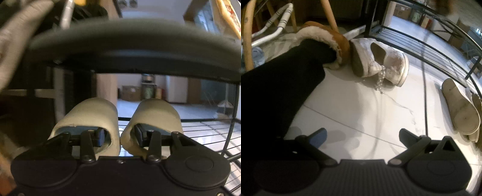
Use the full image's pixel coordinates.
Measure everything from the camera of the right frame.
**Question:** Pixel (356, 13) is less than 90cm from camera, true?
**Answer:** yes

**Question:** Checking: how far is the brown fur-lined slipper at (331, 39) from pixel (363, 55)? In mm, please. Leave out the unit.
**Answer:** 100

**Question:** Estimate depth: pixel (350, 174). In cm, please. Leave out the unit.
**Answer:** 4.9

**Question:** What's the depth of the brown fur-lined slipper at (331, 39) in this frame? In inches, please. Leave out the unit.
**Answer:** 9.9

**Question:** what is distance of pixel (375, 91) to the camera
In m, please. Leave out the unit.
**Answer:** 0.286

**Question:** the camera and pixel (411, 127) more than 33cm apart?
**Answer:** no

